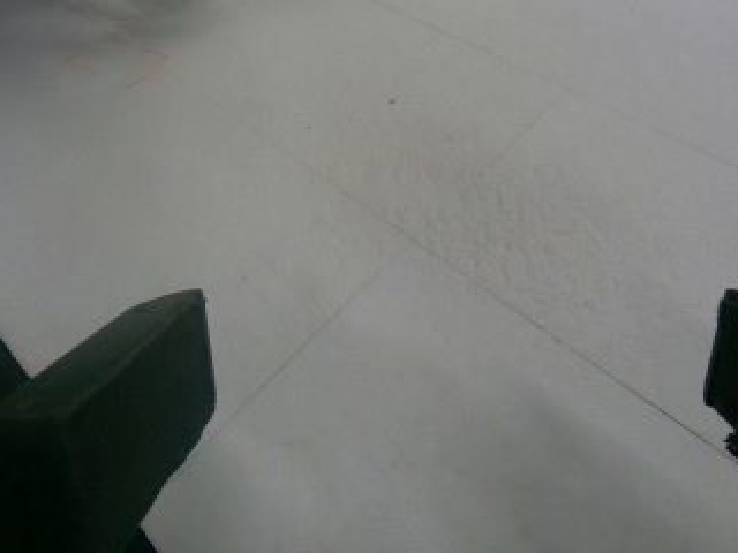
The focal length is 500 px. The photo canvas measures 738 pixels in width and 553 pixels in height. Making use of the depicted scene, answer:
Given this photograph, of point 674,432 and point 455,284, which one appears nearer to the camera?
point 674,432

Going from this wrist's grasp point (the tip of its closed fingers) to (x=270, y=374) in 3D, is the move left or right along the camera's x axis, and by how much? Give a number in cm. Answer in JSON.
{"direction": "left", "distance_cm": 4.7}

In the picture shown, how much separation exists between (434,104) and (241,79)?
86 mm

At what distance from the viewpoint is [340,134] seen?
0.647 feet

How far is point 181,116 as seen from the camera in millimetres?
213

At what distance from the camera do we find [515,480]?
0.420ft

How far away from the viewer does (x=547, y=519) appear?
12.3 cm

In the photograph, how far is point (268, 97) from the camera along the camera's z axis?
0.21 m

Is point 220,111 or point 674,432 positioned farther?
point 220,111

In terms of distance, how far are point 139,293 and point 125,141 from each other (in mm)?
74

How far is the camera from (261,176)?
191mm

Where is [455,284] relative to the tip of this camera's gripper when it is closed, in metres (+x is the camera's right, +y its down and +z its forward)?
(0.009, -0.004, 0.047)

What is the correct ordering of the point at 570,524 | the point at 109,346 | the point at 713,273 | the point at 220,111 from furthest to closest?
the point at 220,111 > the point at 713,273 > the point at 570,524 > the point at 109,346

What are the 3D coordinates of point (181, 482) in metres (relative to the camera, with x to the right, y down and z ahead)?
(-0.050, 0.055, 0.139)

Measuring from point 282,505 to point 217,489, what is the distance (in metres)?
0.02

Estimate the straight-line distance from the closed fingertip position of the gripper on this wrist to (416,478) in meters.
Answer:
0.05

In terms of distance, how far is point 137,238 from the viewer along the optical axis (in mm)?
183

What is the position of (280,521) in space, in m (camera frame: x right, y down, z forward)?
(-0.023, 0.063, 0.131)

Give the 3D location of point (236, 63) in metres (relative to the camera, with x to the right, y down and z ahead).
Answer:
(-0.058, -0.095, 0.227)

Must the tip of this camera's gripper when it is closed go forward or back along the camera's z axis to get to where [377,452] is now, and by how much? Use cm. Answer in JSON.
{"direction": "forward", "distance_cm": 2.5}

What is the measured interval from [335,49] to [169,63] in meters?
0.07

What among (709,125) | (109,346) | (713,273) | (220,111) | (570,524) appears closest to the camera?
(109,346)

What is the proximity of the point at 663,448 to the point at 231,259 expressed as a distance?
142 millimetres

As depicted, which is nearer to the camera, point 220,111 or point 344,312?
point 344,312

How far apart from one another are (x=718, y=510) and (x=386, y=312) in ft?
0.34

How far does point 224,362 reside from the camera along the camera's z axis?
0.15m

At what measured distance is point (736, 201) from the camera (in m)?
0.16
